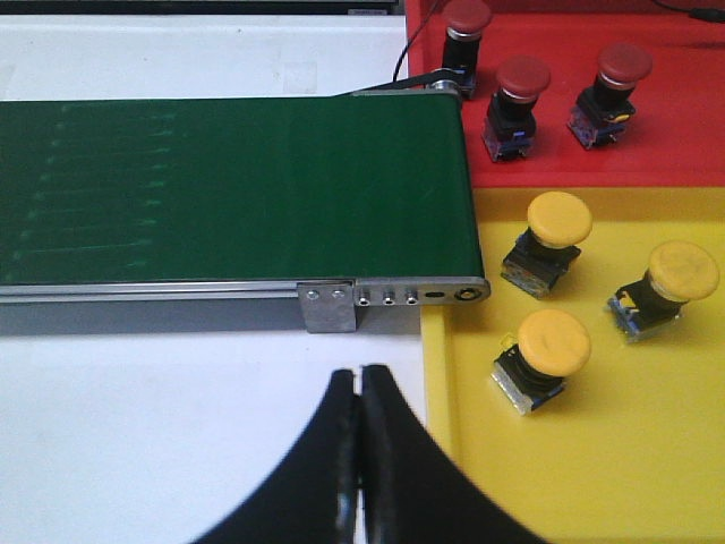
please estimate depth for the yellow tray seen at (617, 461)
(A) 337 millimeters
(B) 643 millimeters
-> A
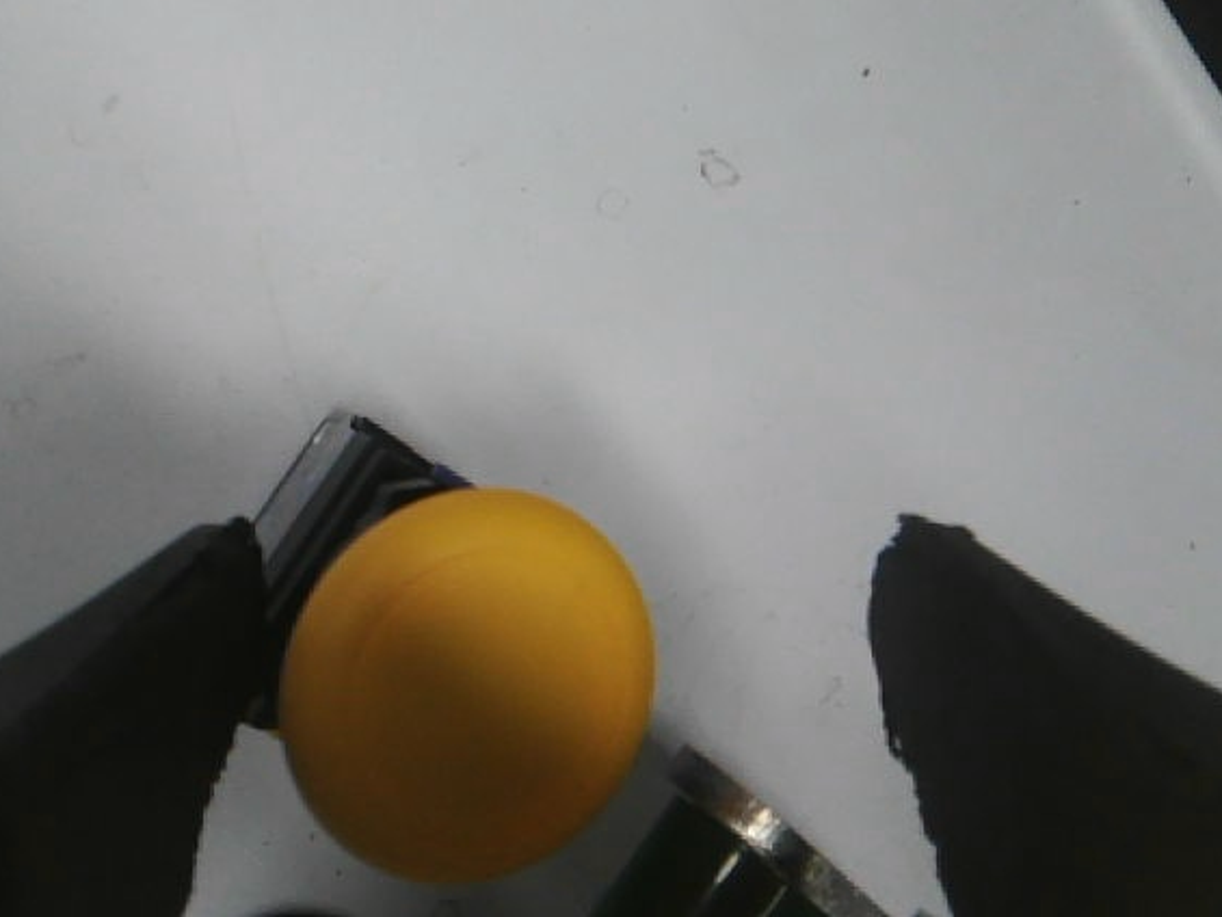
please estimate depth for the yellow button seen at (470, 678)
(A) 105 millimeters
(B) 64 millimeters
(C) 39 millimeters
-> A
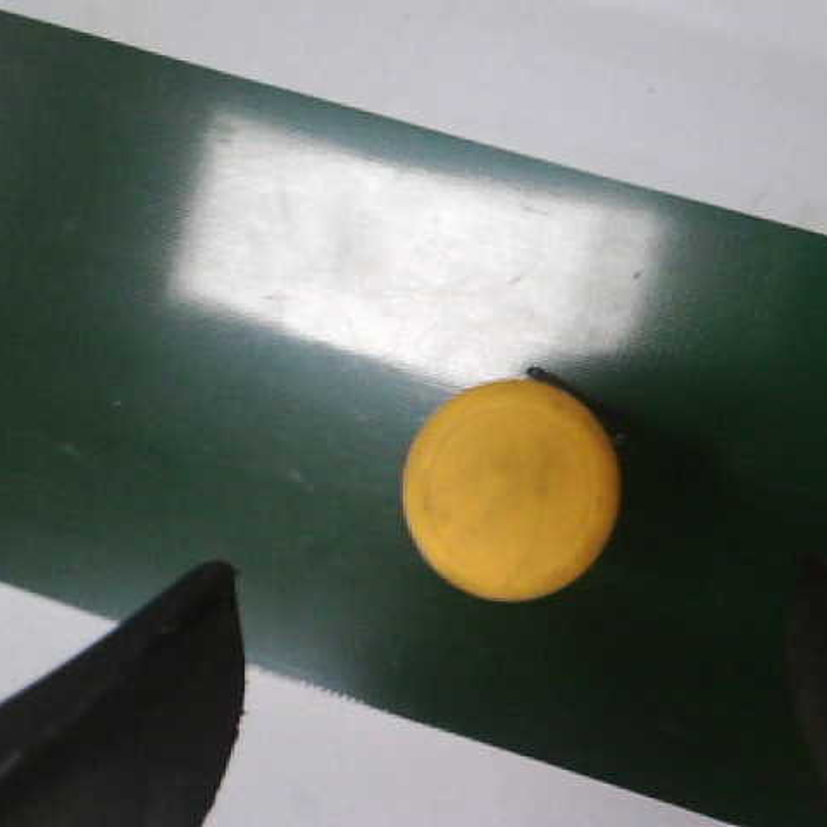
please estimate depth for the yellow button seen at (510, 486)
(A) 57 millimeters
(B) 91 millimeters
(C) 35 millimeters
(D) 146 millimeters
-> D
